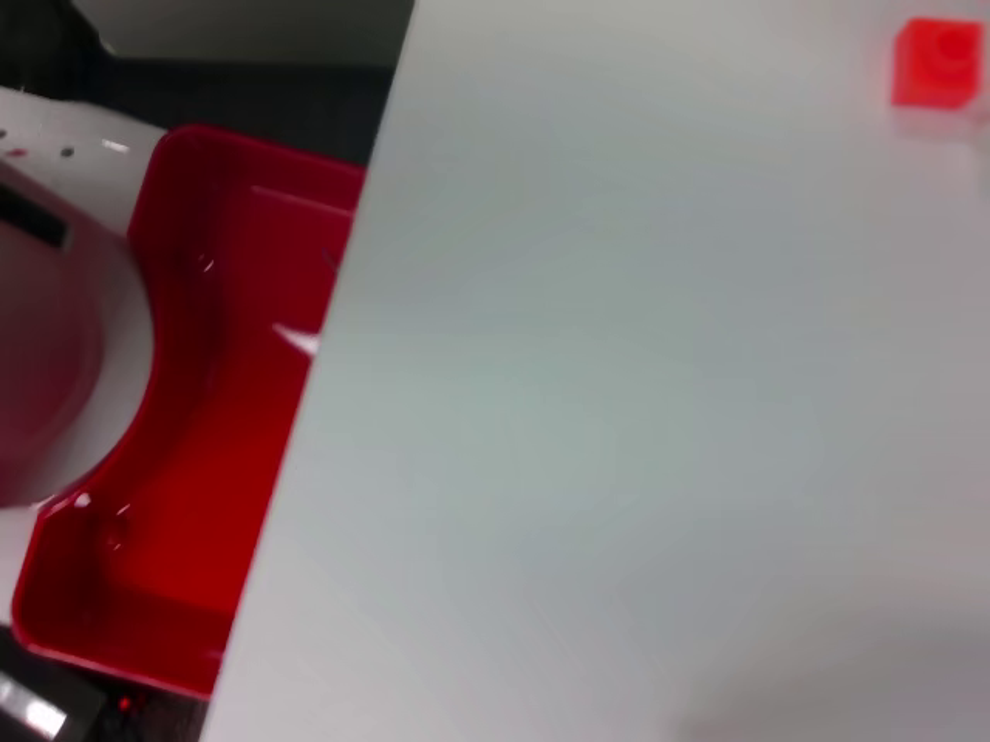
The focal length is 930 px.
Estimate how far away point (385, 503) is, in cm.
20.0
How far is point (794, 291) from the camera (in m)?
0.202
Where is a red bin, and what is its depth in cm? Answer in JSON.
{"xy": [200, 466], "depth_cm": 70.4}
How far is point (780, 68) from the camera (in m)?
0.207
